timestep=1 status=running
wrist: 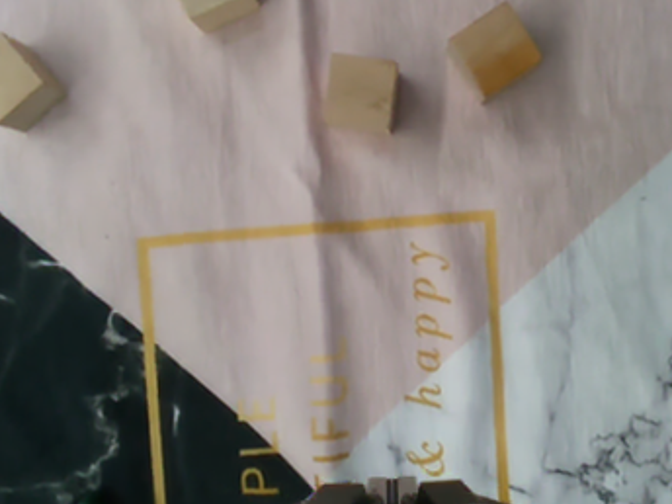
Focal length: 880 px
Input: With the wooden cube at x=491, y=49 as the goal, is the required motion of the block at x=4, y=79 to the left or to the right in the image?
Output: right
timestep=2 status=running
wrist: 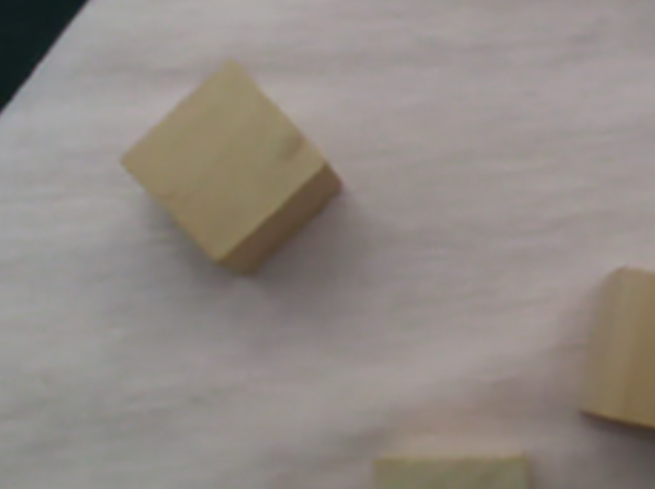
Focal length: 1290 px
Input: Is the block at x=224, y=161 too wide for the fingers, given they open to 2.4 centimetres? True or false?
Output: True
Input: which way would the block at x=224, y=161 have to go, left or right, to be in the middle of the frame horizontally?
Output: right
